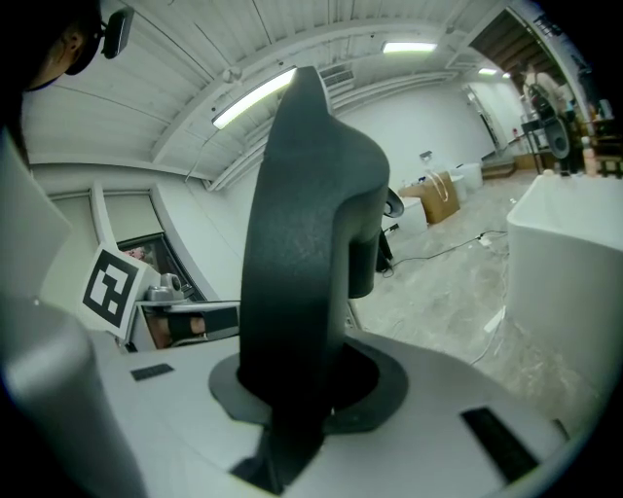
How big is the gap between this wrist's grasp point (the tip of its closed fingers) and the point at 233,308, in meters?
0.07

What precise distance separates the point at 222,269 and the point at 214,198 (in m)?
1.49

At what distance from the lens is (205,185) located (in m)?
2.26

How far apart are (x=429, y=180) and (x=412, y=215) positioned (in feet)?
2.01

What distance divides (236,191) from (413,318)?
3.38m

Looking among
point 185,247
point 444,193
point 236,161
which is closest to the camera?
point 185,247

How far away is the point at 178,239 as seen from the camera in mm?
1418

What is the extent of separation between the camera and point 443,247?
129.5cm

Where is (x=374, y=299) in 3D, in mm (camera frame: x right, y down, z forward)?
(602, 472, 1337)

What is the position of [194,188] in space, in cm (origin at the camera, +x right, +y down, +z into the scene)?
(-199.2, -105.8, 196.6)

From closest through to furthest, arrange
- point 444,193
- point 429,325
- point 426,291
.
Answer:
1. point 429,325
2. point 426,291
3. point 444,193

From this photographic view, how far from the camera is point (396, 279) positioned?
1380 millimetres

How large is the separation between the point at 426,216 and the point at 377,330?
1925mm

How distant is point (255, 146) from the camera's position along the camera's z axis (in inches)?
80.83

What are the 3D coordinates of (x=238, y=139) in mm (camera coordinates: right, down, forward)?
(-1282, -1918, 2007)

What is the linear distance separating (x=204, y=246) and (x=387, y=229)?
9.917 feet

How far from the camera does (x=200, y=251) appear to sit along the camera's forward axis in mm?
1617

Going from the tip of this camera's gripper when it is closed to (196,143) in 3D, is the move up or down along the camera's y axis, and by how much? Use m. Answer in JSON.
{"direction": "up", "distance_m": 1.611}

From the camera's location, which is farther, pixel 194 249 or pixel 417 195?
pixel 417 195

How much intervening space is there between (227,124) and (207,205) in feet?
4.34

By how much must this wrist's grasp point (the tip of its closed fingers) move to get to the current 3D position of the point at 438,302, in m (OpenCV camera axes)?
(0.927, 0.328, 0.740)

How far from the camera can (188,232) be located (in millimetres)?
1555

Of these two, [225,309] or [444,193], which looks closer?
[225,309]

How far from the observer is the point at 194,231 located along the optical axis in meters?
1.65

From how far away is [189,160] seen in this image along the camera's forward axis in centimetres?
165.5

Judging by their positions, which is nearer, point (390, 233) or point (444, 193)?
point (444, 193)

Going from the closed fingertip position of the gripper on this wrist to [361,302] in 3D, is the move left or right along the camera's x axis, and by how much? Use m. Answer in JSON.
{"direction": "right", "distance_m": 0.503}
